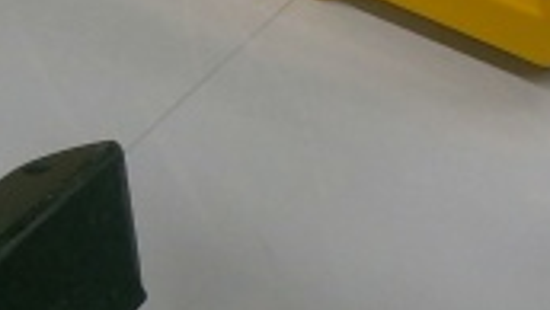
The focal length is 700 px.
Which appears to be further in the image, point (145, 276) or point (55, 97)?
point (55, 97)

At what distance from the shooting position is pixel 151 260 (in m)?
0.15

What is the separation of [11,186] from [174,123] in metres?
0.09

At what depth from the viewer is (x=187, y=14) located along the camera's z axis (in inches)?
7.73

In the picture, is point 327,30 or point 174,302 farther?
point 327,30

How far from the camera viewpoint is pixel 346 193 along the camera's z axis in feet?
0.51

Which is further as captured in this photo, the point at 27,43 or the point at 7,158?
the point at 27,43

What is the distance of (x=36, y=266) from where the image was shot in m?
0.07

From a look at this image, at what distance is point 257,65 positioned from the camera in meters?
0.18

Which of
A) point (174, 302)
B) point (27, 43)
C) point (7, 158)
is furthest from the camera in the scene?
point (27, 43)

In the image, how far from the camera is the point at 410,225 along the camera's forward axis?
0.15m

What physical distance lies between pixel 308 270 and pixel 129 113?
0.06 m

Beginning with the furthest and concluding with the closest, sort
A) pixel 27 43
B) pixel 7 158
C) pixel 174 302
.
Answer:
pixel 27 43 > pixel 7 158 > pixel 174 302

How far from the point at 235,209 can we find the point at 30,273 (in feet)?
0.27

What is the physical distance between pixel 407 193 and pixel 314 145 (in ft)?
0.08

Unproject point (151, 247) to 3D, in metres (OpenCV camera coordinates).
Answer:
(-0.024, 0.019, 0.148)

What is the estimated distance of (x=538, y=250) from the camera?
0.15m

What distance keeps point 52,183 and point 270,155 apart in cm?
8.7

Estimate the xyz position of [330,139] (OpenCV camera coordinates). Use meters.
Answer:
(0.014, -0.004, 0.167)

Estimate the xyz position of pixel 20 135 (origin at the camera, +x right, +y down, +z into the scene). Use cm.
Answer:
(-5.5, -0.4, 16.8)

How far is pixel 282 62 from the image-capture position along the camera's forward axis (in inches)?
7.26

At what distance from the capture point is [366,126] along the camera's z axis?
0.558 ft

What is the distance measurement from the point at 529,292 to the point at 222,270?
6.4 centimetres
